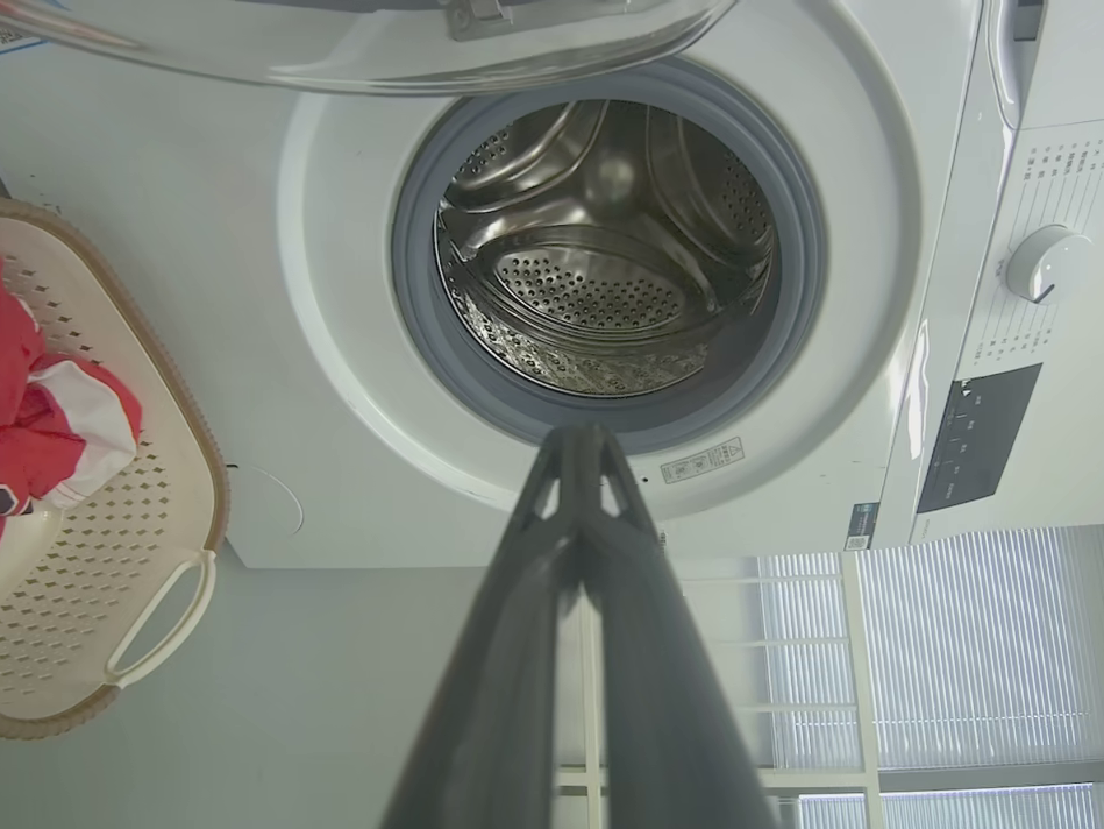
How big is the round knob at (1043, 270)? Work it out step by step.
Physical size ≈ 5.7 cm
Edge pixels: (1028, 301), (1065, 227)
Size in the image = √((1065 − 1028)² + (301 − 227)²) = 83 px
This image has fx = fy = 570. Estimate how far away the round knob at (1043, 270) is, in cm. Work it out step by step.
Distance = focal length × physical size / size in the image = 570 × 5.7 / 83 = 39.1 cm
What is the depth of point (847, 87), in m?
0.367
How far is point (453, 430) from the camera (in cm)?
54.8
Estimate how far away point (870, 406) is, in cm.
49.0
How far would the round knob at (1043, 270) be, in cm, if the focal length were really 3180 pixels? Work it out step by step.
Distance = focal length × physical size / size in the image = 3180 × 5.7 / 83 = 218.4 cm
